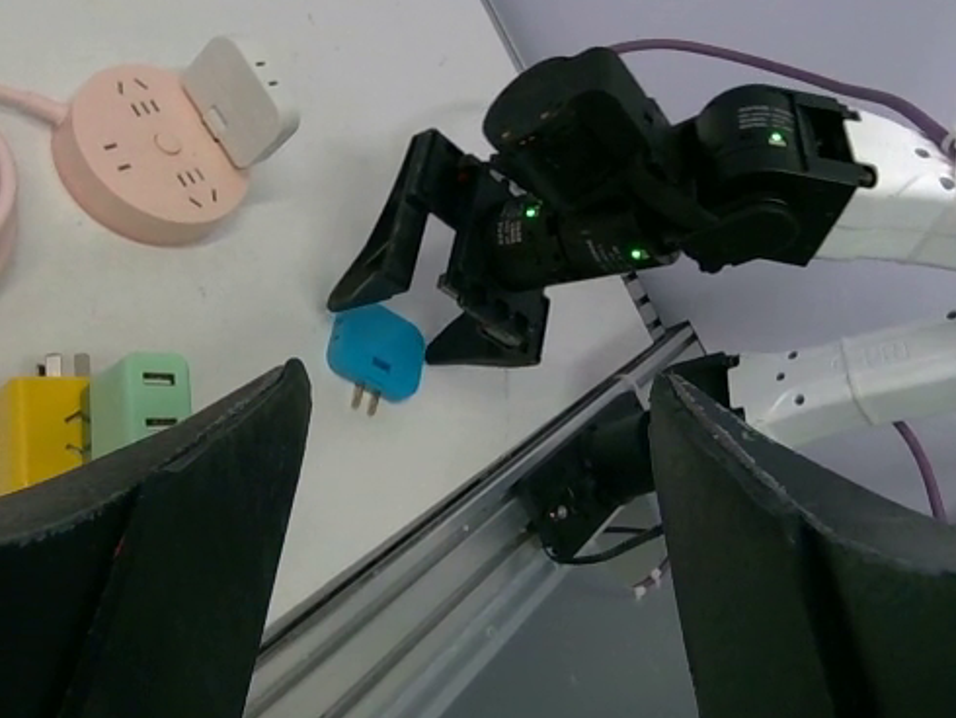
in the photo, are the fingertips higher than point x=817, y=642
Yes.

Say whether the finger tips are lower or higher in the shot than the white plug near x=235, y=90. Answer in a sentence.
The finger tips are lower in the shot.

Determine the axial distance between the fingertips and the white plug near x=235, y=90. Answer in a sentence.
The forward offset of the white plug near x=235, y=90 from the gripper's fingertips along the tool axis is 0.276 m.

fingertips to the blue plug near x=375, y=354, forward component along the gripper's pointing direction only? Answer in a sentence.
Along the gripper's pointing direction, the blue plug near x=375, y=354 lies ahead of the fingertips by 0.204 m.

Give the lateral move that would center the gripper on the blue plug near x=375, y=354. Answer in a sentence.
Seen from the wrist camera, the blue plug near x=375, y=354 is offset from the fingertips by 0.083 m left.

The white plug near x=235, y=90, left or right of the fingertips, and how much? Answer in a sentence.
To be in line with the white plug near x=235, y=90, the fingertips should slide 0.151 m left.

